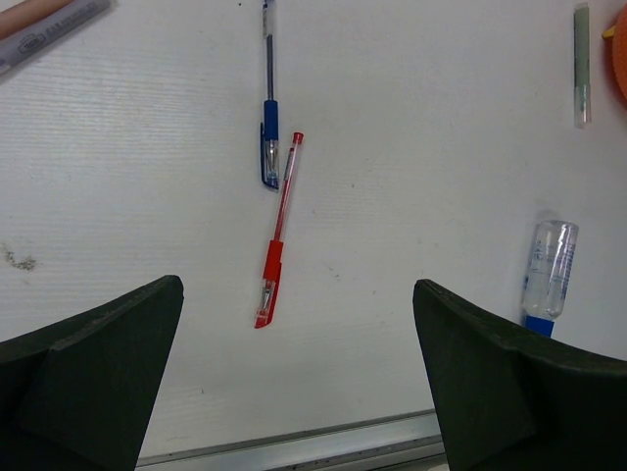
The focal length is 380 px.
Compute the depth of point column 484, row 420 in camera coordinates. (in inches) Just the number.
3.5
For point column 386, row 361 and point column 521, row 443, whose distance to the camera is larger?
point column 386, row 361
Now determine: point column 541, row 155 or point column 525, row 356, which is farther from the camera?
point column 541, row 155
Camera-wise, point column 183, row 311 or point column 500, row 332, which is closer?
point column 500, row 332
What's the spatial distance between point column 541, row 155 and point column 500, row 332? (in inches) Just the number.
13.5
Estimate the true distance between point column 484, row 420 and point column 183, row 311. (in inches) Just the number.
8.8
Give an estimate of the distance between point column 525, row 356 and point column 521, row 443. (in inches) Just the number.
0.7
